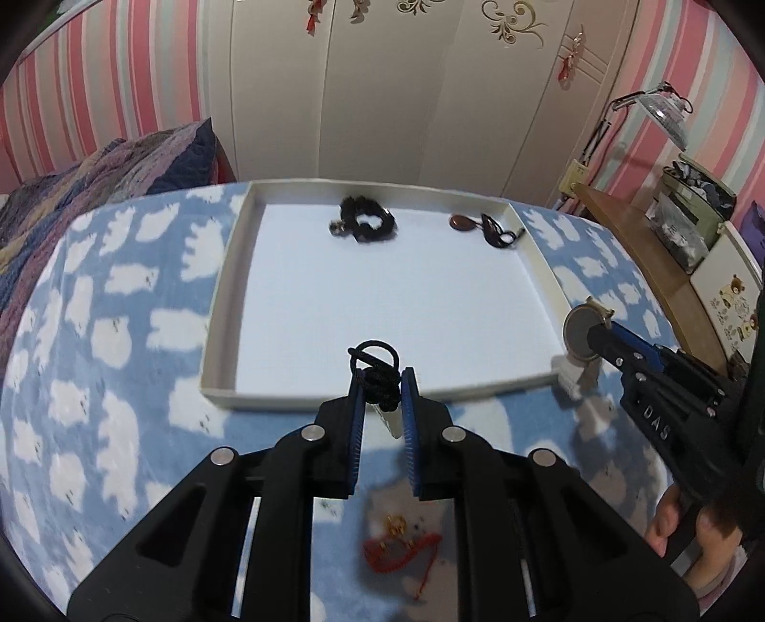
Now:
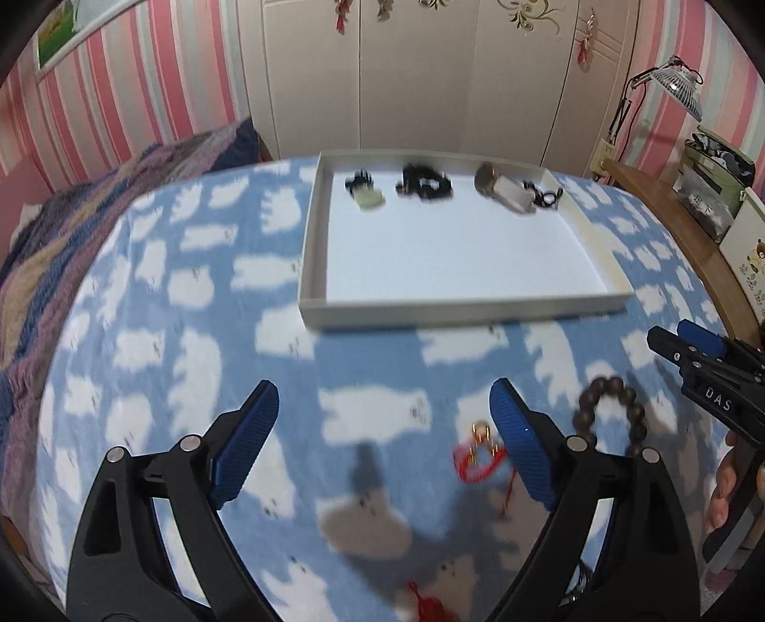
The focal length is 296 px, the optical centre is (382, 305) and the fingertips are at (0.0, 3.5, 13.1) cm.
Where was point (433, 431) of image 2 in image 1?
[344, 523]
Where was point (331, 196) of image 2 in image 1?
[258, 235]
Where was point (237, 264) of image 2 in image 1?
[153, 318]
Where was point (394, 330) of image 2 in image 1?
[307, 413]
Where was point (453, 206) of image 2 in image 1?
[394, 249]
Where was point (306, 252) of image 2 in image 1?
[214, 320]
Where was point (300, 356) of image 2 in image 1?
[210, 434]
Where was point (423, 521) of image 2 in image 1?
[335, 602]
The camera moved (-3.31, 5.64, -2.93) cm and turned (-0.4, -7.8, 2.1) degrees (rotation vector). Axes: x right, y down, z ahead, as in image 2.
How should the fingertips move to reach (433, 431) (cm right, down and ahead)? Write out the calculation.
In image 1: (344, 523)
Lens distortion: too large to triangulate
Depth ≈ 18.5 cm
Right of the camera ≈ 3.5 cm
Down from the camera ≈ 8.5 cm
Offset = (right, down, depth) − fingertips = (3.5, 8.5, 18.5) − (0.0, 3.5, 13.1) = (3.5, 5.0, 5.4) cm
If I closed now, would that point be between the fingertips? no
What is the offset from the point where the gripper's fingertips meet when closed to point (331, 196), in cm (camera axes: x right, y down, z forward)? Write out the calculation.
In image 1: (258, 235)
Lens distortion: small
Without the rotation = (258, 235) rotated by (0.4, 7.8, -2.1) degrees = (301, 240)
Disparity in y = 240 − 196 = 44 px
Pixels from centre = 240 − 305 = -65 px
Depth = (focal length × move down − pixels from centre × move ahead) ÷ disparity = (296 × 5.64 − (-65) × (-2.93)) ÷ 44 = (1669.44 − 190.45) ÷ 44 = 1478.99 ÷ 44 = 33.6 cm
Right of the camera ≈ -6.1 cm
Down from the camera ≈ -13.0 cm
Offset = (right, down, depth) − fingertips = (-6.1, -13.0, 33.6) − (0.0, 3.5, 13.1) = (-6.1, -16.5, 20.5) cm
If I closed now, would that point be between the fingertips? no
